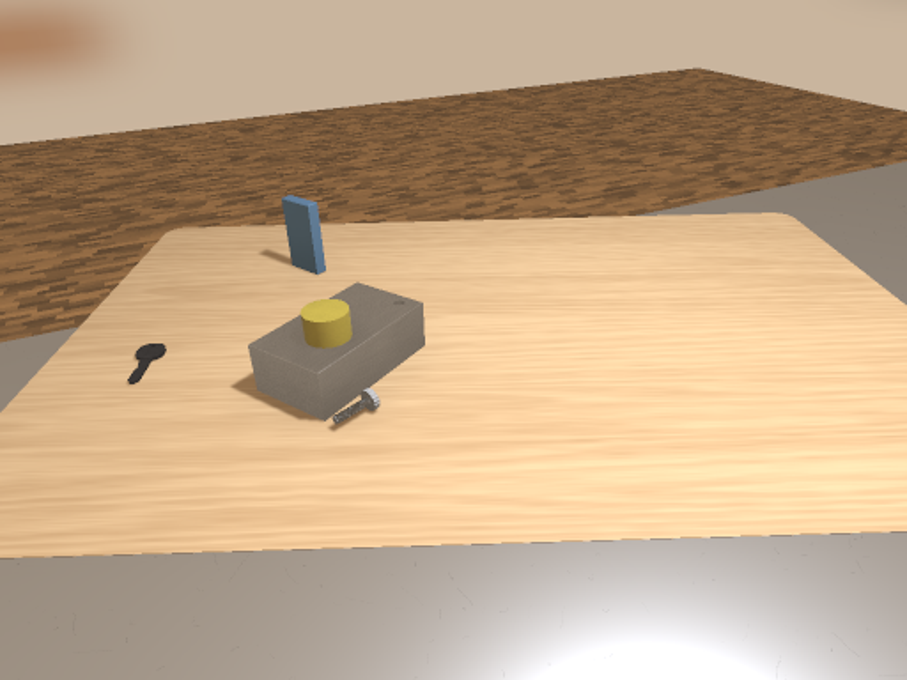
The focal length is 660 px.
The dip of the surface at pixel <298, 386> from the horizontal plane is 90°.
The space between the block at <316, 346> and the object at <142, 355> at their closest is 8.5 centimetres.
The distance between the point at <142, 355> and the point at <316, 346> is 15.1 centimetres.
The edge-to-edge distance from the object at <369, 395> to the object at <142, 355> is 15.2 centimetres.
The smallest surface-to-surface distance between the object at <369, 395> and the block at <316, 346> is 0.9 centimetres.
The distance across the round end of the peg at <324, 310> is 3.1 centimetres.
